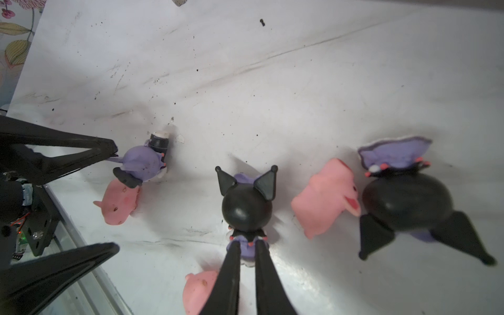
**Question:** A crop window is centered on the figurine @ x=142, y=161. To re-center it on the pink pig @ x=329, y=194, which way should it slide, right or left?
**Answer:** right

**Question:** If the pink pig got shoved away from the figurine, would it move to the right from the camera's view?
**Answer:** yes

